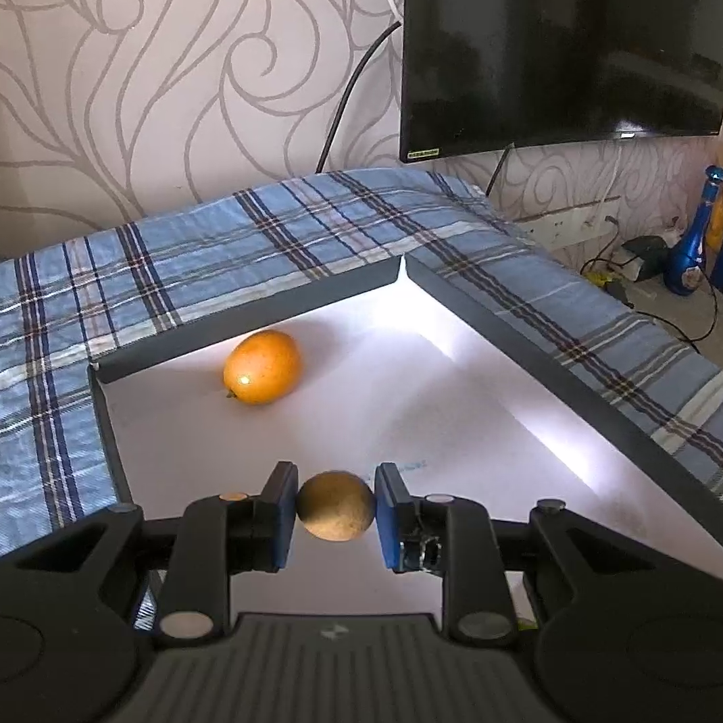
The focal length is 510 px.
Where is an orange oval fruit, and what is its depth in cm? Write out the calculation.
Pixel: (261, 366)
Edges: (227, 390), (298, 346)
Size in pixels = √((298 - 227)² + (390 - 346)²) = 84 px
True size ≈ 3.8 cm
Depth = focal length · true size / size in pixels = 510 · 3.8 / 84 = 23.1 cm
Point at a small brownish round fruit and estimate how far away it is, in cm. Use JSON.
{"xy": [336, 506], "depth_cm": 13.4}
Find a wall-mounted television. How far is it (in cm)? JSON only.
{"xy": [567, 35], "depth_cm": 50.9}
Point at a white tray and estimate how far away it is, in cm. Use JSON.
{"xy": [473, 447], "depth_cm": 21.4}
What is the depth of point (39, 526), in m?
0.186
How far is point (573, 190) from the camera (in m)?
0.816
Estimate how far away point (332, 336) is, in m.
0.258
